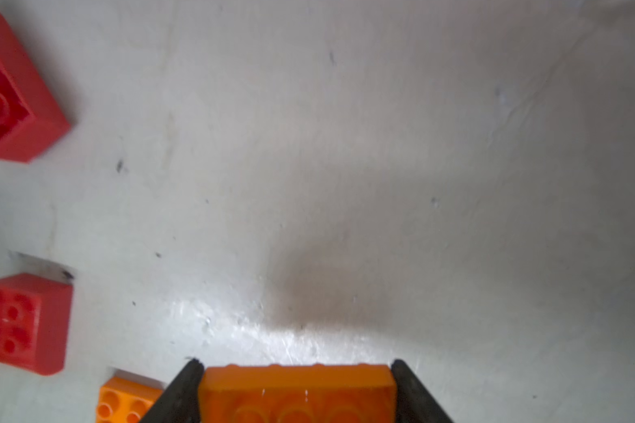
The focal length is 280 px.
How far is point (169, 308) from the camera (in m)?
0.148
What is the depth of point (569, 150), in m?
0.124
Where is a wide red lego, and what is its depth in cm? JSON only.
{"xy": [24, 303], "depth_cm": 13.3}
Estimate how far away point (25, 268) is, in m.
0.154
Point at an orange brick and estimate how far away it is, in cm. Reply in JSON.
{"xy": [284, 418], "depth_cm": 8.3}
